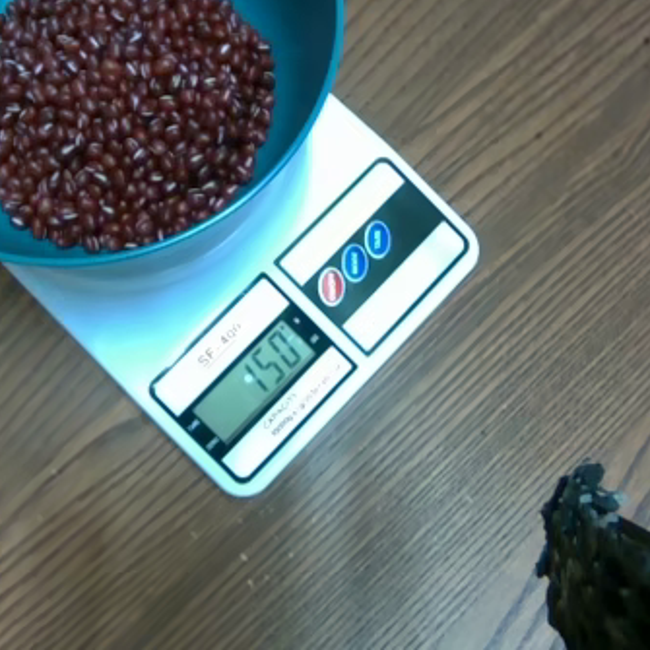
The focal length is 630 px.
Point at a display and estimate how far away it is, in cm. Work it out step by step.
Pixel: (274, 359)
Opposite edges: (209, 425), (298, 336)
Apparent span = sqrt((298 - 209)^2 + (425 - 336)^2) = 126 px
True span ≈ 5.1 cm
Distance = focal length * true span / apparent span = 630 * 5.1 / 126 = 25.5 cm
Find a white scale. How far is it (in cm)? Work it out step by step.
Pixel: (243, 326)
Opposite edges: (126, 389), (377, 138)
Apparent span = sqrt((377 - 126)^2 + (389 - 138)^2) = 355 px
True span ≈ 15.0 cm
Distance = focal length * true span / apparent span = 630 * 15.0 / 355 = 26.6 cm
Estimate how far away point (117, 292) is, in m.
0.257
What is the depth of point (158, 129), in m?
0.234
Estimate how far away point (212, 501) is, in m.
0.266
